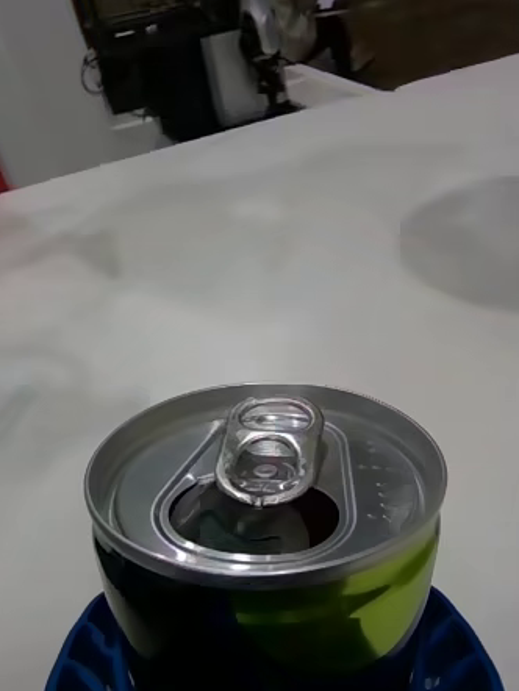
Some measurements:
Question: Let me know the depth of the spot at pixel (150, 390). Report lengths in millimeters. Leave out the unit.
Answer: 356

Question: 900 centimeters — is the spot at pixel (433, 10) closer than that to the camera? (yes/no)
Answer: yes

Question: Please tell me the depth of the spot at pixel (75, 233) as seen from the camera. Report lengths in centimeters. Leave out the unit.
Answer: 60.8

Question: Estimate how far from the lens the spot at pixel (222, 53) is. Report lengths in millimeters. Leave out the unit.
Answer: 2257

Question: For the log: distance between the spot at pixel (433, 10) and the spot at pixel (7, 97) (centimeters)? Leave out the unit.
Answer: 320.0

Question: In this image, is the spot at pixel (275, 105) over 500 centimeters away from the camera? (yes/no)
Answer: no

